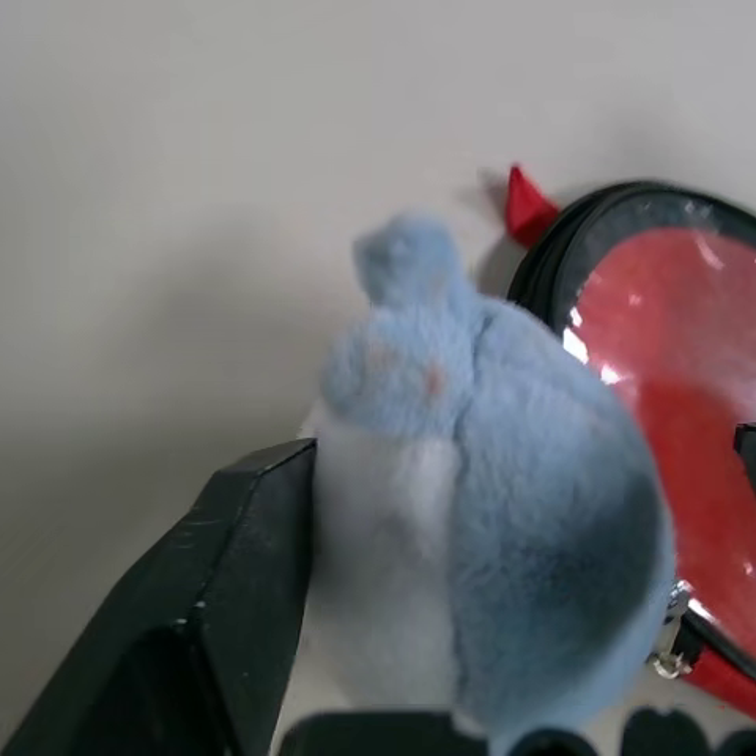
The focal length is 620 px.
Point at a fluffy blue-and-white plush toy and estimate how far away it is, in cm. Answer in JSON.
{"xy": [495, 555], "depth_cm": 8.0}
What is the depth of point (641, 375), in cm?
19.1
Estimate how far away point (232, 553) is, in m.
0.07
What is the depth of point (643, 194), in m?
0.22
